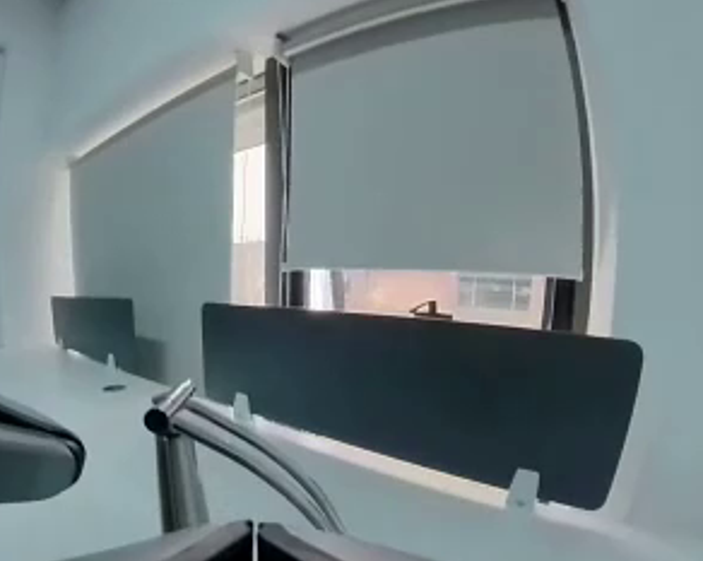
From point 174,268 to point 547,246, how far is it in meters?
1.06

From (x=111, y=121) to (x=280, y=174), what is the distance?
0.90 m

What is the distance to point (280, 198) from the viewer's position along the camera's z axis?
1.02 m

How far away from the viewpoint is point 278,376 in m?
0.69

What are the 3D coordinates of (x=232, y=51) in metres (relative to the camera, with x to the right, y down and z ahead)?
(-0.325, -0.710, 1.015)

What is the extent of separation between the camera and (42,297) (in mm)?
1479

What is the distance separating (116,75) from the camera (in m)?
1.17

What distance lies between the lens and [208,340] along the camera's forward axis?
0.79 m

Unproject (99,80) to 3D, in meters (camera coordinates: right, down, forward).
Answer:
(-0.973, -0.881, 1.227)

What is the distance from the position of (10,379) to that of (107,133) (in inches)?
44.38

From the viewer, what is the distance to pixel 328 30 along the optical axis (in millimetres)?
919

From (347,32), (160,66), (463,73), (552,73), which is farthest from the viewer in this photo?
(160,66)

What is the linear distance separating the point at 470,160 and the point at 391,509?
693mm

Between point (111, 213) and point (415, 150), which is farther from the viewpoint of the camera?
point (111, 213)

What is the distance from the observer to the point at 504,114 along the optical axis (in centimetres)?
76.6

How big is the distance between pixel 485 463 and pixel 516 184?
543mm

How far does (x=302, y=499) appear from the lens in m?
0.16

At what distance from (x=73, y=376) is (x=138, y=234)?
59.2 cm

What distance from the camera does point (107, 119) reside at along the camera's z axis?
1271mm

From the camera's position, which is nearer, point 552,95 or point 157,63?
point 552,95

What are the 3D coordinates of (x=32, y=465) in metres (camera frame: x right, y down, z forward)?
(-0.118, 0.067, 0.091)

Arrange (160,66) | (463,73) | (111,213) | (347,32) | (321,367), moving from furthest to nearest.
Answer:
(111,213), (160,66), (347,32), (463,73), (321,367)

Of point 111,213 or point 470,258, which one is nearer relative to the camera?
point 470,258
